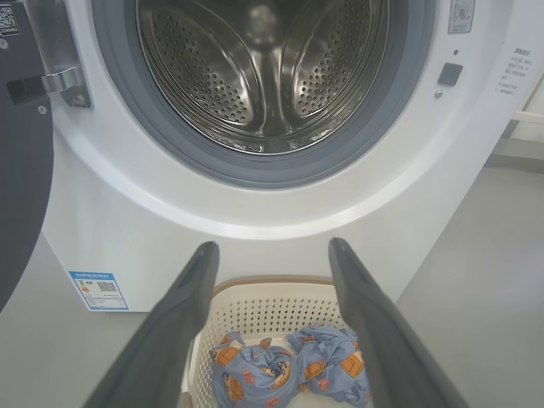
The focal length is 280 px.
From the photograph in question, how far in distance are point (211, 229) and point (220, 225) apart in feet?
0.05

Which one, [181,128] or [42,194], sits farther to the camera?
[181,128]

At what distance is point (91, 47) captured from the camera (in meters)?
0.28

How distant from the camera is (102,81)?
0.968 feet

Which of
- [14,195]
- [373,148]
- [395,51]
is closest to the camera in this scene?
[14,195]

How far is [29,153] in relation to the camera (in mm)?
249

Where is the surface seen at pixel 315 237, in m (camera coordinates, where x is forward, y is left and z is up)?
(0.418, -0.067, -0.051)

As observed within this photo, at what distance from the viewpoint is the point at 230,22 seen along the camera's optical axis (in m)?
0.29

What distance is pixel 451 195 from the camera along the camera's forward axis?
386mm

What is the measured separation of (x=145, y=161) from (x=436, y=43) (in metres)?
0.36

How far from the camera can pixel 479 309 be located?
2.012ft

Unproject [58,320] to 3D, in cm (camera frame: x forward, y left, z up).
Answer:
(50.5, 39.6, -21.6)

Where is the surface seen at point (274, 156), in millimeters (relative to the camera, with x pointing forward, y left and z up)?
(378, -4, 63)

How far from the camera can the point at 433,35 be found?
287mm

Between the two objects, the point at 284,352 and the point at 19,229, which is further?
the point at 284,352

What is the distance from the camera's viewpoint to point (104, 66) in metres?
0.29

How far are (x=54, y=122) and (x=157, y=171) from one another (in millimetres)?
114

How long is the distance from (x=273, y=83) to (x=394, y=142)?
169mm

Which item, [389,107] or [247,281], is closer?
[389,107]

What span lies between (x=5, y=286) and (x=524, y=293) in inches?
39.40

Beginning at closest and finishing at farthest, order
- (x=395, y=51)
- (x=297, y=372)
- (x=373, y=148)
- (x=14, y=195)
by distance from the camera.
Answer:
(x=14, y=195) → (x=395, y=51) → (x=373, y=148) → (x=297, y=372)

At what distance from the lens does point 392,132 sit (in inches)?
13.74

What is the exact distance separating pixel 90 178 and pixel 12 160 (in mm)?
104
